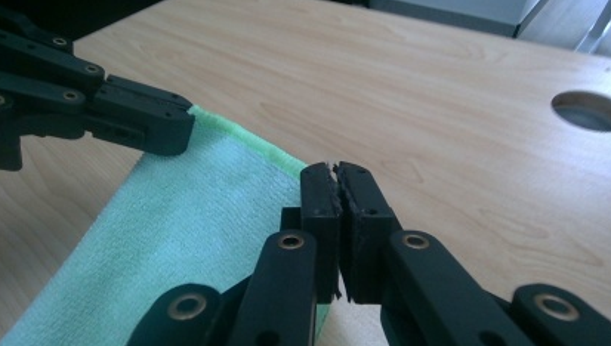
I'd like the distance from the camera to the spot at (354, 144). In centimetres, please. 24.5 centimetres
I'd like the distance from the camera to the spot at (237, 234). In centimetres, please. 13.6 centimetres
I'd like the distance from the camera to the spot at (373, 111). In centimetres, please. 26.8 centimetres
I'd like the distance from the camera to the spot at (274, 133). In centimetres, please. 26.3 centimetres
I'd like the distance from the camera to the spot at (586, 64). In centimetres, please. 28.0 centimetres
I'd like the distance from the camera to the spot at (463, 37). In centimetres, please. 33.1 centimetres
